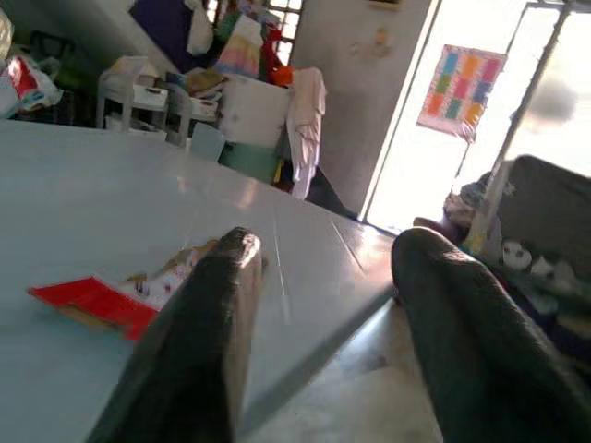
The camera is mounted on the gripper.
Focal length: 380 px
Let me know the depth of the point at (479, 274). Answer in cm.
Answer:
7.3 cm.
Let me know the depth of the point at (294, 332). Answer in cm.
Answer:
31.7 cm.
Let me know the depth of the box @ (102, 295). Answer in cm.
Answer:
27.5 cm.
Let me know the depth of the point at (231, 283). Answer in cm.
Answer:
6.9 cm.
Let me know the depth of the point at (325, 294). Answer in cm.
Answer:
39.8 cm.
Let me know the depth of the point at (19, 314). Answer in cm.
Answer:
24.6 cm.
